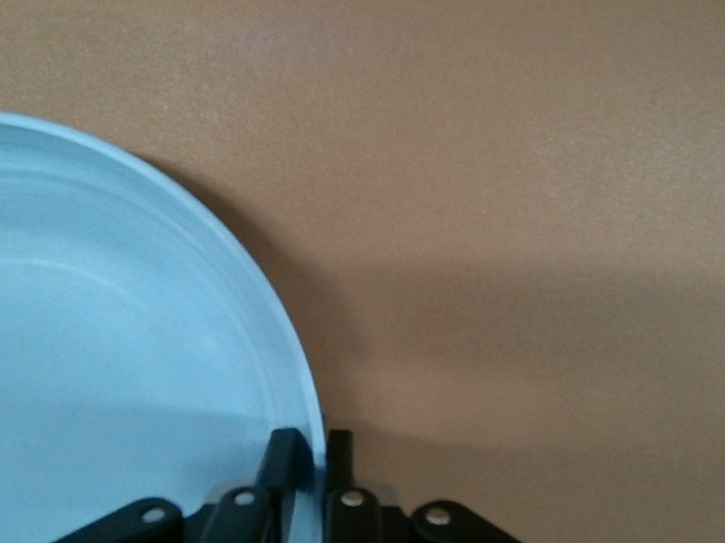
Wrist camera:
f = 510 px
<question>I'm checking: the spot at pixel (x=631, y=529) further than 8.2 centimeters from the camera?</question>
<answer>Yes.</answer>
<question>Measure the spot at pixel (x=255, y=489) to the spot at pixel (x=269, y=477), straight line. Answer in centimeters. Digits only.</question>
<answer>0.9</answer>
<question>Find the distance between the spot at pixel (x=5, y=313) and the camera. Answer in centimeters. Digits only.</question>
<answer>15.0</answer>
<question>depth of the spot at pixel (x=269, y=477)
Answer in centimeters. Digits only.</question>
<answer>12.9</answer>
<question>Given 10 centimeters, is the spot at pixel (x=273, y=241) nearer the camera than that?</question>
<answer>No.</answer>
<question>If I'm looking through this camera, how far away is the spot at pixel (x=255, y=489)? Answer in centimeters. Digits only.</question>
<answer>12.0</answer>
